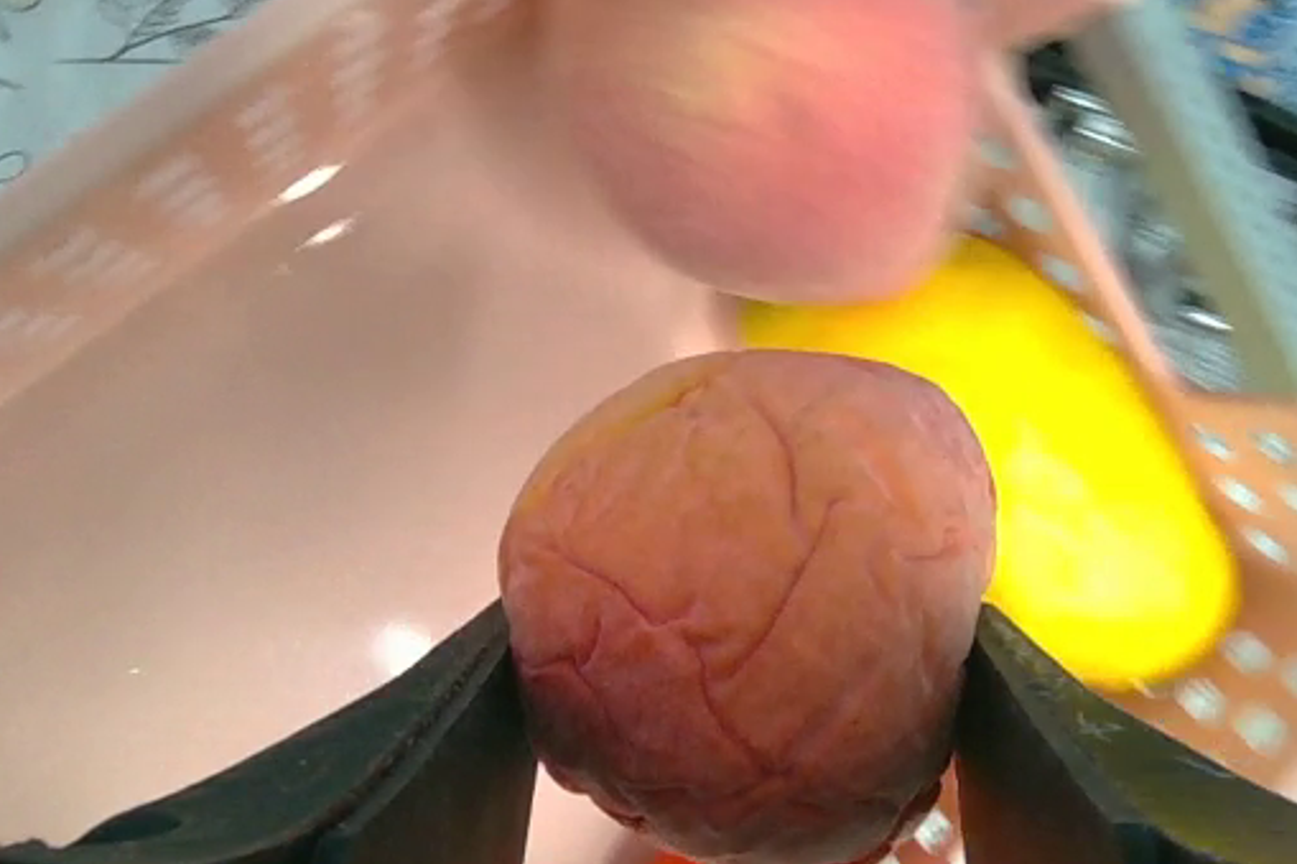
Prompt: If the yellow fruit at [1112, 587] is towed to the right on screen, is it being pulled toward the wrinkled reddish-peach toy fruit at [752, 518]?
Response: No.

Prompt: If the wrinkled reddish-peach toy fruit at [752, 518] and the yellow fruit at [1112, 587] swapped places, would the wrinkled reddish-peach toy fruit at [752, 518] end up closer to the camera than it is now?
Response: No.

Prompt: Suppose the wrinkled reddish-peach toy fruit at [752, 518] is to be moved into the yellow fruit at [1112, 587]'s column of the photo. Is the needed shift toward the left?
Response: No.

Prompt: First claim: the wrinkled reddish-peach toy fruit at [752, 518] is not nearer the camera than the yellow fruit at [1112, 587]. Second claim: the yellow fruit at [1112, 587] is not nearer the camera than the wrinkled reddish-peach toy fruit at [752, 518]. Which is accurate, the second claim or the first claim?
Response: The second claim.

